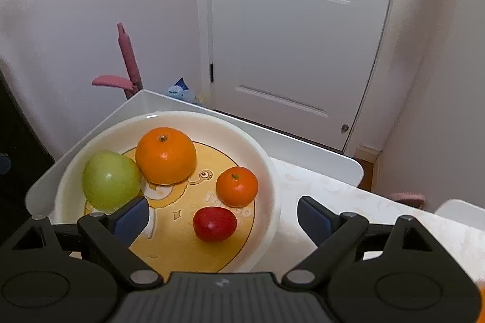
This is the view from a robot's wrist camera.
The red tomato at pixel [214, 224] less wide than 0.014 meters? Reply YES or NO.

NO

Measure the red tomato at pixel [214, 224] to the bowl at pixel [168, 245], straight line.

0.048 meters

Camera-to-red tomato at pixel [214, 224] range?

0.201 meters

